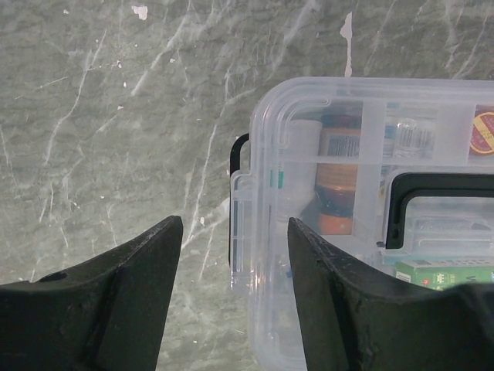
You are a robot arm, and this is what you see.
**fingertips to the black handle at pixel 409,185, forward component along the approach axis only?**
1.7cm

**Does the green carton at pixel 436,274 appear on the right-hand side relative to the gripper?**
yep

**Left or right of the claw is the black handle at pixel 409,185?**
right

**How far off is the green carton at pixel 436,274 from whoever took this picture?**
16.7cm

